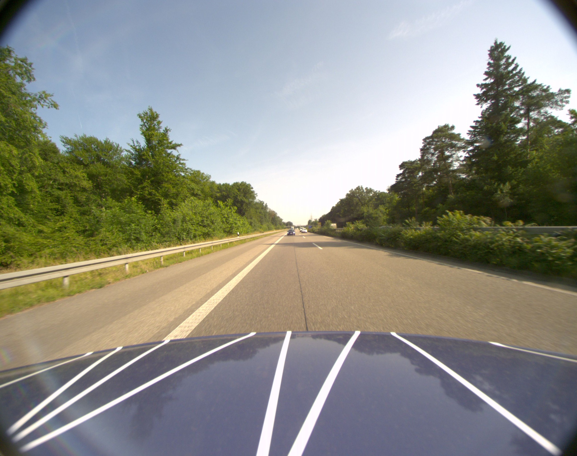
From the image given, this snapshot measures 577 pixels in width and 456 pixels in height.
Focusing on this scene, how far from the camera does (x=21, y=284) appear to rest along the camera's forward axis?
4.50 m

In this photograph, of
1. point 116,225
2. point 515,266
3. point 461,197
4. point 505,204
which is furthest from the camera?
point 461,197

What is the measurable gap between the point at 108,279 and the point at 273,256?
743 centimetres

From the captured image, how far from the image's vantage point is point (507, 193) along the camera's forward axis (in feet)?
102

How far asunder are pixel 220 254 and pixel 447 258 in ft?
41.6

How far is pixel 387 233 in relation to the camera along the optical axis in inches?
596

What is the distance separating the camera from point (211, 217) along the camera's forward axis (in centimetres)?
2093

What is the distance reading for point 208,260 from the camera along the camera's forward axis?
11.3 meters

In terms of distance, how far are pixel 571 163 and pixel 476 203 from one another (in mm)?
11883

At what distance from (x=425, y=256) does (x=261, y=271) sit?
819 centimetres

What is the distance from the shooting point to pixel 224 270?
8390 mm

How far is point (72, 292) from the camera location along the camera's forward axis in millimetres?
5448

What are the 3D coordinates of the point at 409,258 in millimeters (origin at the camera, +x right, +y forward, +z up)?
(6089, 10308, -1425)

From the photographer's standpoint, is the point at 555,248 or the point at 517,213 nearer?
the point at 555,248

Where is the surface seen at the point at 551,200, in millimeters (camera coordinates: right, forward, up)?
(31578, 24481, 3647)

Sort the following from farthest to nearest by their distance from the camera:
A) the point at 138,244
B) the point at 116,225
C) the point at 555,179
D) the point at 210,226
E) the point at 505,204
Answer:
the point at 505,204, the point at 555,179, the point at 210,226, the point at 138,244, the point at 116,225

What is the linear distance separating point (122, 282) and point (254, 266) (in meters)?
4.71

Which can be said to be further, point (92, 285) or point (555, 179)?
point (555, 179)

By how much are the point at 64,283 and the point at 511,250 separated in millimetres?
14287

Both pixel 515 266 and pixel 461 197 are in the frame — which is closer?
pixel 515 266

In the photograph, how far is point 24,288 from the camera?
4.49 meters

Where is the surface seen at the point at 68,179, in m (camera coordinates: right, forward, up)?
(-32.79, 29.98, 7.49)

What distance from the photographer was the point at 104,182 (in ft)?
137
